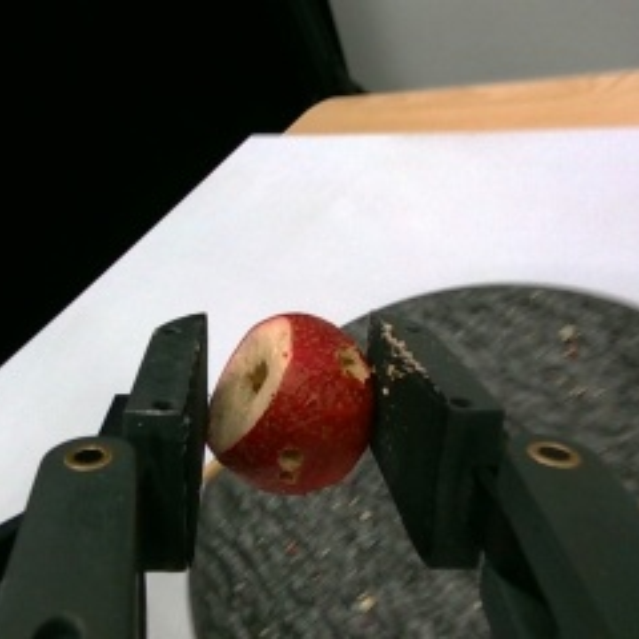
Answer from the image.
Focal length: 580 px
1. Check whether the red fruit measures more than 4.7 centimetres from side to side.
no
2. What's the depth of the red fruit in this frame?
8.9 centimetres
